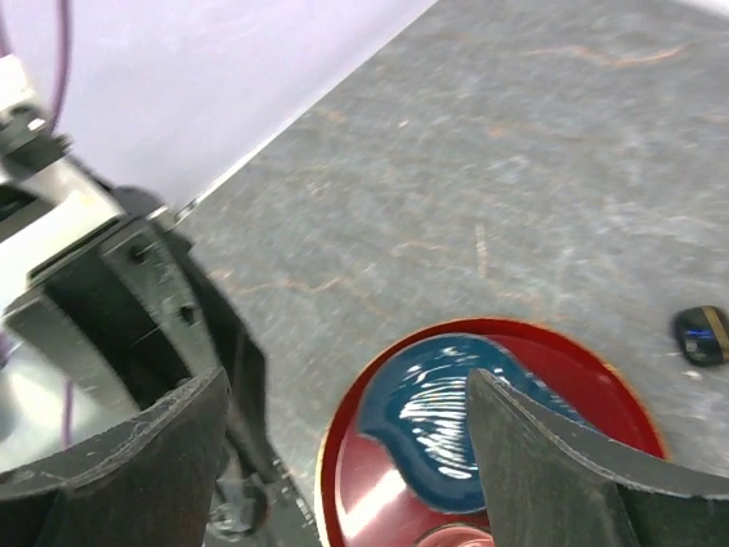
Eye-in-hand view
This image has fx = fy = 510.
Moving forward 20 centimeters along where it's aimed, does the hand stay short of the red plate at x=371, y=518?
Nope
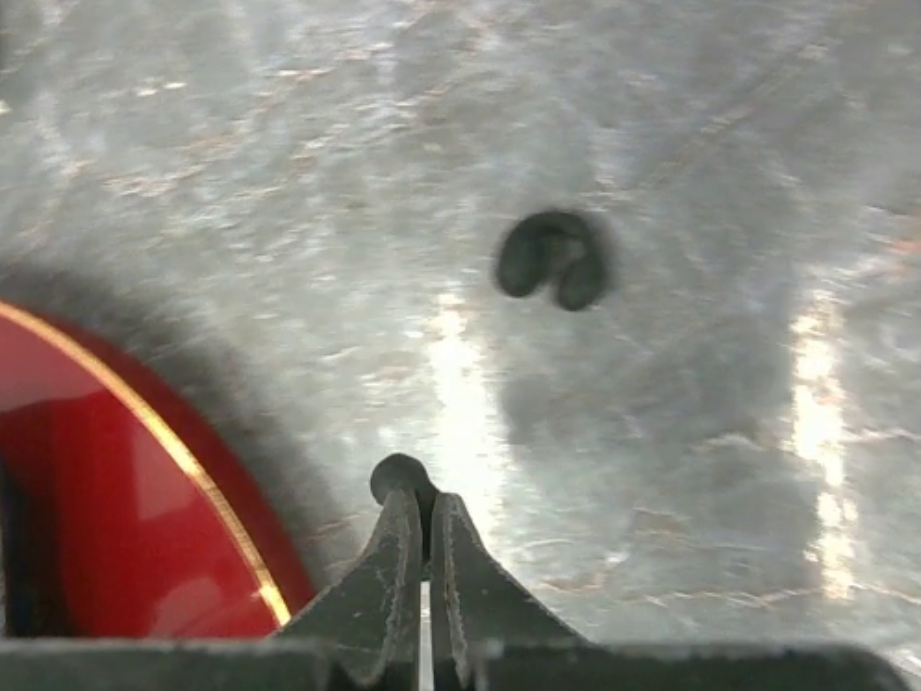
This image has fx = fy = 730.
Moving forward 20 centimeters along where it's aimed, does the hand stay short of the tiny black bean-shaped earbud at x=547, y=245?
Nope
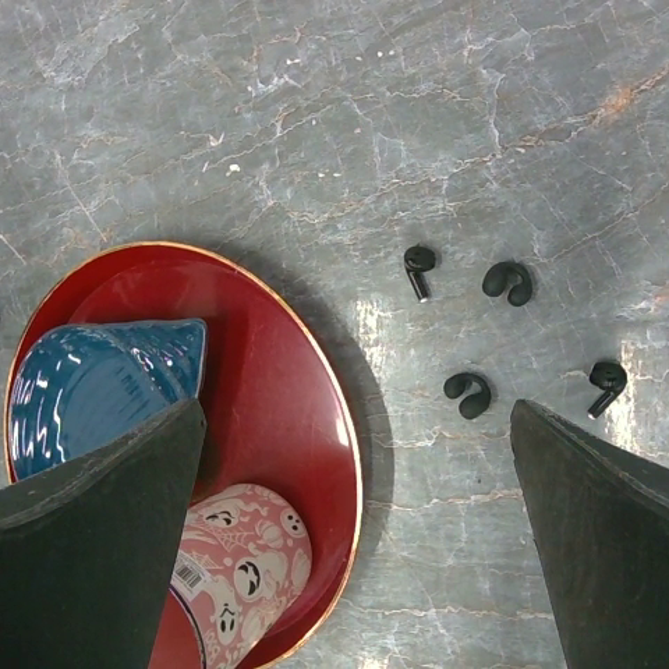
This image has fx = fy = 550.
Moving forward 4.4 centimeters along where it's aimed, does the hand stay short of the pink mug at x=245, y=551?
Nope
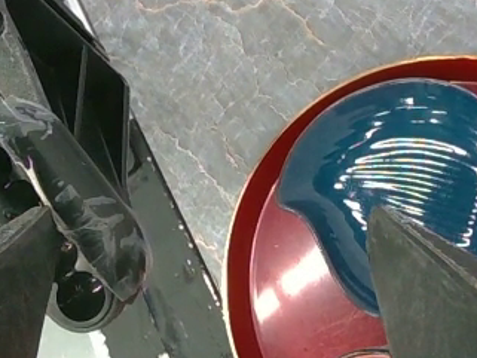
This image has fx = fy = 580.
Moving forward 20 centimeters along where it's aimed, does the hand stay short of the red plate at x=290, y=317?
Nope
